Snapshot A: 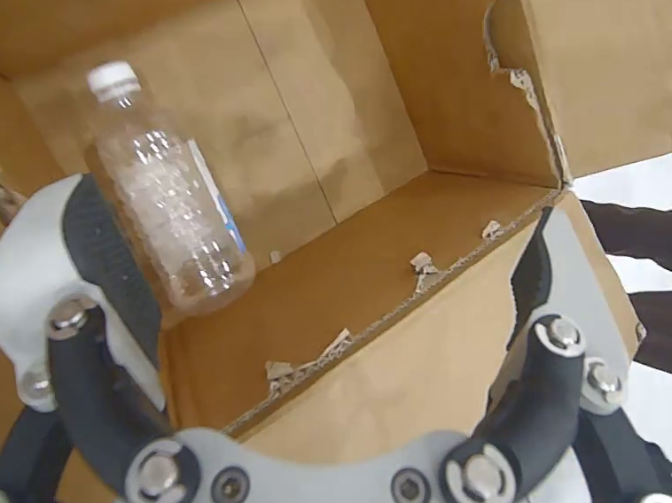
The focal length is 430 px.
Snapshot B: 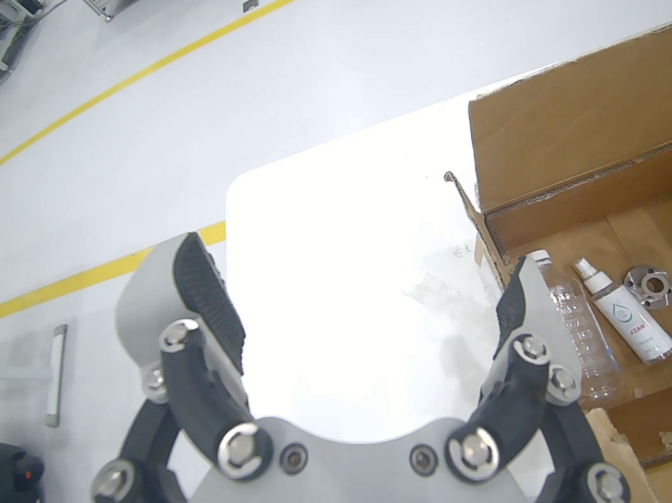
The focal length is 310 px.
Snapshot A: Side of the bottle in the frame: left.
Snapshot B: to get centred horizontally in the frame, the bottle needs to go left.
